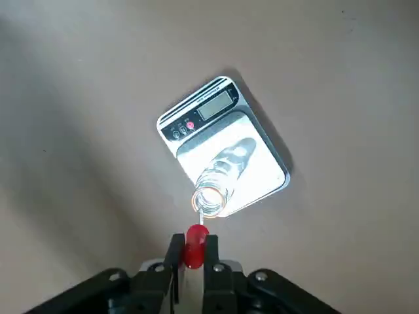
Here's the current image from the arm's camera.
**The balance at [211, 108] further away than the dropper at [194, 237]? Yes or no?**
Yes

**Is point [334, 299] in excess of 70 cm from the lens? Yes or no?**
No

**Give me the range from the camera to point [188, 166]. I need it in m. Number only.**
0.413

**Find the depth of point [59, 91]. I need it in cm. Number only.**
45.0

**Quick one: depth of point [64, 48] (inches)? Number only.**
16.8

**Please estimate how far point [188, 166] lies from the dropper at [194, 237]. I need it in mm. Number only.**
260

